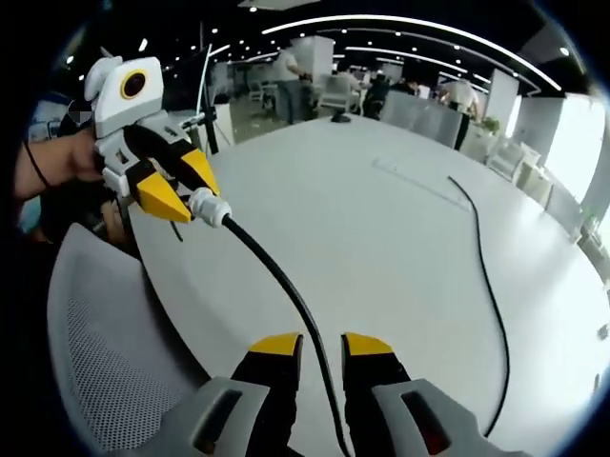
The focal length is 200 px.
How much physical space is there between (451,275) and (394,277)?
108mm

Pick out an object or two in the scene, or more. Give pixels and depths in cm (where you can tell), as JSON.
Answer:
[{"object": "cable", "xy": [277, 276]}, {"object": "gland", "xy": [207, 204], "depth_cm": 11.4}]

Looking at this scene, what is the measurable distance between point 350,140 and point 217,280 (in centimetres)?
63.9

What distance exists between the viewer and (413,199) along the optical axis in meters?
0.412

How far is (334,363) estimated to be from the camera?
18.9 centimetres

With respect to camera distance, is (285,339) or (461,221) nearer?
(285,339)

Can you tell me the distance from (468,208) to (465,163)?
0.450 meters

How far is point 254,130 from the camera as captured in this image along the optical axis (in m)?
2.887

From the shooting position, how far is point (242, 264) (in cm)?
28.1

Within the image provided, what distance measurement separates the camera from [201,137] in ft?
4.775

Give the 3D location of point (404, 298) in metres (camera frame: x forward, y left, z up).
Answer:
(0.246, -0.123, -0.083)

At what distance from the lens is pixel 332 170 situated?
48.2 centimetres

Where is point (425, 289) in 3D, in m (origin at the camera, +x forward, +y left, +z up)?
(0.254, -0.161, -0.076)

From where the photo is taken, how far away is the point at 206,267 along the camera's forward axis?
10.76 inches

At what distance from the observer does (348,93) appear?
232.7cm

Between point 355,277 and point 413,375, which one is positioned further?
point 355,277

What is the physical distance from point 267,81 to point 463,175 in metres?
5.125

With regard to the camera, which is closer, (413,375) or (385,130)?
(413,375)
